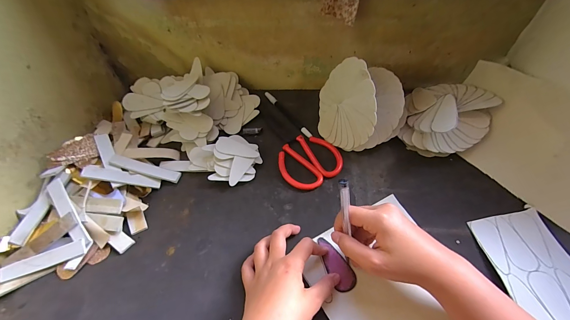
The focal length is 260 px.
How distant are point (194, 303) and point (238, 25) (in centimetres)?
42.3

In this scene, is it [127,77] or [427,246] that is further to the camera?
[127,77]

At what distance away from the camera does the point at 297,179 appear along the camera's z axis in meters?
0.409

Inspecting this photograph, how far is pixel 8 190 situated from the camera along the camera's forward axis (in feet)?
1.157

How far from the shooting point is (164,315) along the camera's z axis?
29.9 centimetres

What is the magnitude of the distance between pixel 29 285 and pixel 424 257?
475 millimetres

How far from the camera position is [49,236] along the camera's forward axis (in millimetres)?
351

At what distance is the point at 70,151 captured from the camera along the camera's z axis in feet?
1.318

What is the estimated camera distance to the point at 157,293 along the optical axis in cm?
31.1

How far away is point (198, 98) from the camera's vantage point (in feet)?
1.436

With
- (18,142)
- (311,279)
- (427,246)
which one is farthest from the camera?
(18,142)

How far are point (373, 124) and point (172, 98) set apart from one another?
0.318 meters

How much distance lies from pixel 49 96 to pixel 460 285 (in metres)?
0.597

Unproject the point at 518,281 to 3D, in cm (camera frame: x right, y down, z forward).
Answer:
(27.2, 14.1, 30.1)

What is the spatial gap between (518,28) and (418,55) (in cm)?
14.3

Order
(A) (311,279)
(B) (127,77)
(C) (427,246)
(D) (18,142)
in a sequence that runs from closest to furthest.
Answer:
(C) (427,246), (A) (311,279), (D) (18,142), (B) (127,77)

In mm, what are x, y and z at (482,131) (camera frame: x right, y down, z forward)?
(308, -44, 402)

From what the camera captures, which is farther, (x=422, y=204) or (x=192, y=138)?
(x=192, y=138)

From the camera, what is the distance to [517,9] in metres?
0.390

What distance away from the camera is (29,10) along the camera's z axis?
0.373 m

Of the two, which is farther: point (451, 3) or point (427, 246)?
point (451, 3)

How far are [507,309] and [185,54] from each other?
1.905ft

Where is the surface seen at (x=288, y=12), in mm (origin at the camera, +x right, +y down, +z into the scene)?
(6, -239, 419)
